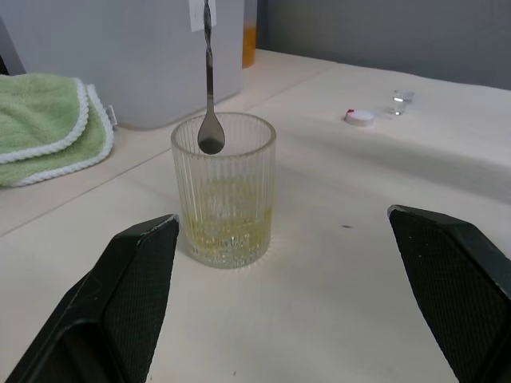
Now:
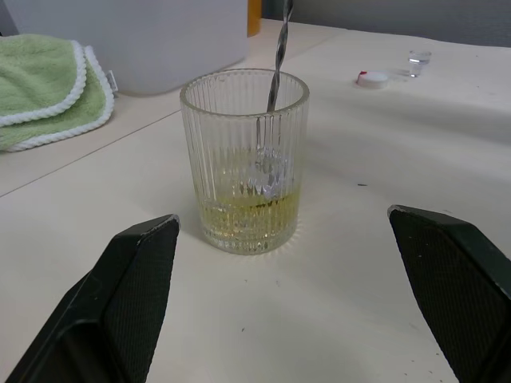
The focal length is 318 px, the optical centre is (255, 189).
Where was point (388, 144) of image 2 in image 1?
[372, 186]
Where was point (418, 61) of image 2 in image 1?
[402, 101]
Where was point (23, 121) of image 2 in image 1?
[26, 158]
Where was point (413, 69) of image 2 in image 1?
[398, 107]
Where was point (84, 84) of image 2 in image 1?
[86, 122]
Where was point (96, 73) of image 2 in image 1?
[97, 110]
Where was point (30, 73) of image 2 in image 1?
[35, 111]
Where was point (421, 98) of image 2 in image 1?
[404, 138]
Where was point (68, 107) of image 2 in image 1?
[70, 143]
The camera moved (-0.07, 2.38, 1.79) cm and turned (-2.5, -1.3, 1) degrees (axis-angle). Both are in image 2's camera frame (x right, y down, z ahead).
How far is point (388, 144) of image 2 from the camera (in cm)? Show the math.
Same point in image 1: (372, 186)
Lens distortion: small
With the camera's turn undone = (372, 186) rotated by (2.5, 1.3, -1) degrees = (380, 170)
Parallax in y = 170 - 144 = 26 px
Pixels from centre = 170 - 189 = -19 px
Depth = (focal length * move down - pixels from centre * move ahead) / parallax = (318 * 2.38 - (-19) * 1.79) / 26 = (756.84 - (-34.01)) / 26 = 790.85 / 26 = 30.4 cm
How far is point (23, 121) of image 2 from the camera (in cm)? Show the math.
Same point in image 1: (26, 158)
Lens distortion: small
With the camera's turn undone = (26, 158) rotated by (2.5, 1.3, -1) degrees = (35, 148)
Parallax in y = 148 - 121 = 27 px
Pixels from centre = 148 - 189 = -41 px
Depth = (focal length * move down - pixels from centre * move ahead) / parallax = (318 * 2.38 - (-41) * 1.79) / 27 = (756.84 - (-73.39)) / 27 = 830.23 / 27 = 30.7 cm
